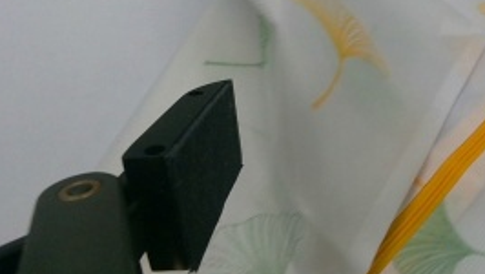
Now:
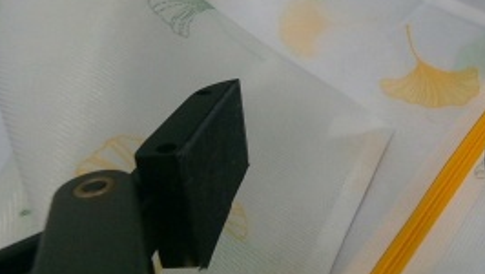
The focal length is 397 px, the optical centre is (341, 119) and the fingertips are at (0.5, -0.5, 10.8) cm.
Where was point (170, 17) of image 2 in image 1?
out of view
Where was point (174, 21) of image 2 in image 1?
out of view
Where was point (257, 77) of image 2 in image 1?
out of view
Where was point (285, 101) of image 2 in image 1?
[402, 7]
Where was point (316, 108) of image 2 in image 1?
[426, 16]
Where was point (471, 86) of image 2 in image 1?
out of view
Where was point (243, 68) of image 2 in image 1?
out of view
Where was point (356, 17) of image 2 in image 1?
out of view
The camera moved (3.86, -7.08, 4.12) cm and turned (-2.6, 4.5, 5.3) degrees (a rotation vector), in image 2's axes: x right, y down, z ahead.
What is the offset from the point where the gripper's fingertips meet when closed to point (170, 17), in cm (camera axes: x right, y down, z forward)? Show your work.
Match in image 1: out of view, so can't triangulate
Estimated depth ≈ 17.8 cm
Right of the camera = (x − centre x) × depth / focal length = (170 − 341) × 17.8 / 397 = -7.7 cm
Down from the camera = (y − centre y) × depth / focal length = (17 − 119) × 17.8 / 397 = -4.6 cm
From the fingertips = (right, down, depth) − fingertips = (-7.7, -4.6, 17.8) − (0.5, -0.5, 10.8) = (-8.2, -4.1, 7.0) cm
Between the fingers? no
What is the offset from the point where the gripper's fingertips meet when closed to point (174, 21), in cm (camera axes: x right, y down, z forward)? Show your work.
Match in image 1: out of view, so can't triangulate
Estimated depth ≈ 17.8 cm
Right of the camera = (x − centre x) × depth / focal length = (174 − 341) × 17.8 / 397 = -7.5 cm
Down from the camera = (y − centre y) × depth / focal length = (21 − 119) × 17.8 / 397 = -4.4 cm
From the fingertips = (right, down, depth) − fingertips = (-7.5, -4.4, 17.8) − (0.5, -0.5, 10.8) = (-8.0, -3.9, 7.0) cm
Between the fingers? no
